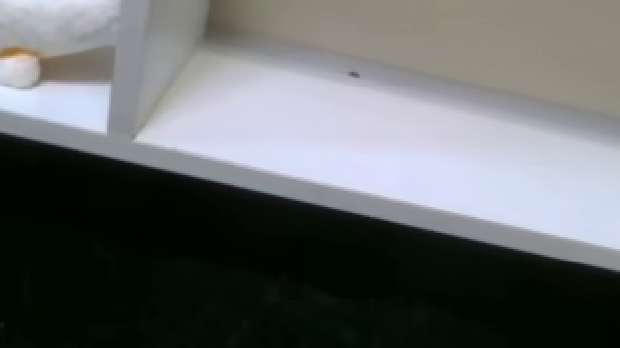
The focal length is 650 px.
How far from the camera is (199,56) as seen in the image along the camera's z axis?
0.420 meters

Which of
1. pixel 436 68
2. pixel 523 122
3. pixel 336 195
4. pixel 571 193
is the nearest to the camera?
pixel 336 195

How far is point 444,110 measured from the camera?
0.433m

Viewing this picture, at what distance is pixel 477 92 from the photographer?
0.476m

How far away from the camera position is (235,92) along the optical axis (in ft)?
1.261

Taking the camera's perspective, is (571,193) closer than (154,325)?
No

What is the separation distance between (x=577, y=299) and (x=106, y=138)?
0.319 m

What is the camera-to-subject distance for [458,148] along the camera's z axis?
0.390 metres

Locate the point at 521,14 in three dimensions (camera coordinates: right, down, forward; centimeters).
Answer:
(15.0, -11.3, 46.0)

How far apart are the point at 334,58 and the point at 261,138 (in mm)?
152

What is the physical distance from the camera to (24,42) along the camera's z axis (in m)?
0.319

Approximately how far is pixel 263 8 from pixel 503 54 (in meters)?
0.178

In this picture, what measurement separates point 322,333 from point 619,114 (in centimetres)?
29.6

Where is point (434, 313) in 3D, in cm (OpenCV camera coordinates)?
(7.4, 8.2, 39.0)

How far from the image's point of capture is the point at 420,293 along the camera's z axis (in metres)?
0.404

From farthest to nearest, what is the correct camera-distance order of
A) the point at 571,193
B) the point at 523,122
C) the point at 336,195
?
1. the point at 523,122
2. the point at 571,193
3. the point at 336,195

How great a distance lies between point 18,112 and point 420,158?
0.210 m

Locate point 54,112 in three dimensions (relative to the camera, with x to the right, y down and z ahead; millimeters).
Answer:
(-124, -30, 313)

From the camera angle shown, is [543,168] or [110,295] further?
[543,168]

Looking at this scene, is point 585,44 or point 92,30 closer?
point 92,30

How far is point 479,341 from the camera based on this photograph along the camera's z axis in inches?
14.91

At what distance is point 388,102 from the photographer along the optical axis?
42.6cm

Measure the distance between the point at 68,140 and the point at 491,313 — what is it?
26.5cm
